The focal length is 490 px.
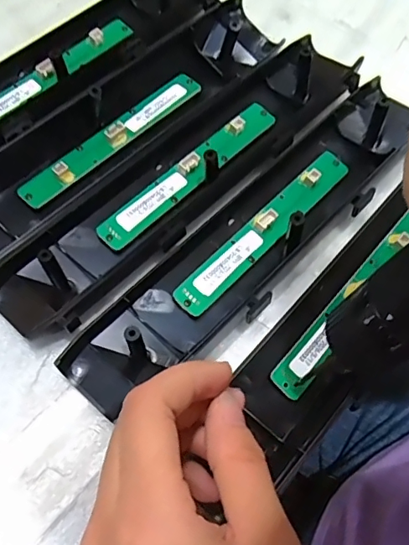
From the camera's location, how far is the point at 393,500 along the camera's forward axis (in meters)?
0.336

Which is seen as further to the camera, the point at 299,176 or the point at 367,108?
the point at 367,108

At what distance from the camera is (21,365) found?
25.1 centimetres

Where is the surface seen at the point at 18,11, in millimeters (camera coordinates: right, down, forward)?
(-137, -189, 384)

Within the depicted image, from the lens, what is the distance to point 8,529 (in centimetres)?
21.0

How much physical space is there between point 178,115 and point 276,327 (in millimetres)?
155

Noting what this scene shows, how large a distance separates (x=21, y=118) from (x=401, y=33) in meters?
0.284

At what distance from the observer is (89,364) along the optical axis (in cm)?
24.5

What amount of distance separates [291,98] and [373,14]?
0.391 ft

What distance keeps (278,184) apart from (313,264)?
0.177ft

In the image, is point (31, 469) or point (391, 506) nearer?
point (31, 469)

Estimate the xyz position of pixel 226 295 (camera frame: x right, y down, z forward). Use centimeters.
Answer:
(1.2, 1.3, 27.2)

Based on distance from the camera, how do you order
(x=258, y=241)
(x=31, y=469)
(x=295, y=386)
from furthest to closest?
(x=258, y=241) → (x=295, y=386) → (x=31, y=469)

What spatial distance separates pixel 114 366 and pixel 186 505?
114 mm

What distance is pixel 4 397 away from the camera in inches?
9.52

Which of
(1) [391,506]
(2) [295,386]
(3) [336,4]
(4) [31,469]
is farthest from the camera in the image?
(3) [336,4]

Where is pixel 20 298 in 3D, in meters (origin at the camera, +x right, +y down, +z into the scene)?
(-0.099, 0.015, 0.263)

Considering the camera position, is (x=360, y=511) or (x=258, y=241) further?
(x=360, y=511)

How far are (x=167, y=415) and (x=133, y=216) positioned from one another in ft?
0.512

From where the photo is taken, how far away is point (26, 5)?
1.269 feet

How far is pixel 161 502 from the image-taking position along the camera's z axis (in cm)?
13.7

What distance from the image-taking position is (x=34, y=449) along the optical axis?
8.91 inches

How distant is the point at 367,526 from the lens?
33.9cm
